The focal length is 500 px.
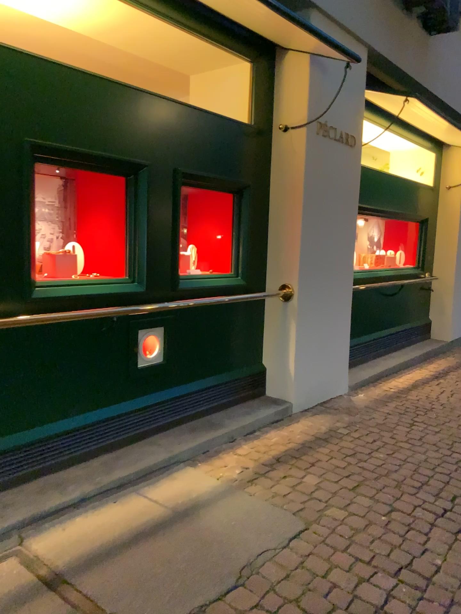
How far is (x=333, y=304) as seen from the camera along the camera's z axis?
457 centimetres

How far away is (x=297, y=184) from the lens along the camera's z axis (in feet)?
12.9

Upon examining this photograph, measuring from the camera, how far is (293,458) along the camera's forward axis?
126 inches

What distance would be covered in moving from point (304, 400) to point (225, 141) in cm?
218

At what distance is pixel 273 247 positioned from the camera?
13.6ft

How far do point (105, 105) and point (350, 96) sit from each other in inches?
97.9

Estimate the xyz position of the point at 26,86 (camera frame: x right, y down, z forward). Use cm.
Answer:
(-97, -103, 242)

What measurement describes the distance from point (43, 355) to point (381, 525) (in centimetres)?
194

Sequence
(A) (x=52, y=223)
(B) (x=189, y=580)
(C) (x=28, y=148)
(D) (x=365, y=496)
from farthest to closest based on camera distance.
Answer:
(A) (x=52, y=223) > (D) (x=365, y=496) > (C) (x=28, y=148) > (B) (x=189, y=580)

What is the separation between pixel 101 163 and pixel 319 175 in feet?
6.69

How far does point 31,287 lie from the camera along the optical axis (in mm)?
2580

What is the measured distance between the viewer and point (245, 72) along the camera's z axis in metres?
3.93

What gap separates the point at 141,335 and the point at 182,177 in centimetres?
108

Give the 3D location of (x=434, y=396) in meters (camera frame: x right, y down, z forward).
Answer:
(1.95, 0.91, 4.80)

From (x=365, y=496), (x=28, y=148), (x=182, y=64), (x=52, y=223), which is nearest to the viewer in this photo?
(x=28, y=148)

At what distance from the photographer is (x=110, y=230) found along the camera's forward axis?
3.27 metres

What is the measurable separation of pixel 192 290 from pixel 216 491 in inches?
55.4

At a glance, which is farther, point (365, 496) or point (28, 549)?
point (365, 496)

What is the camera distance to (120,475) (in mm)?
2770

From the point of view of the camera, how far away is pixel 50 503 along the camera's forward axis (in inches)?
96.0

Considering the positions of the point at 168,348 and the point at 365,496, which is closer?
the point at 365,496

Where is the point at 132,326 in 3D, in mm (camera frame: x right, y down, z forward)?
(-607, 162, 3137)

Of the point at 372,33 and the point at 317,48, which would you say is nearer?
the point at 317,48
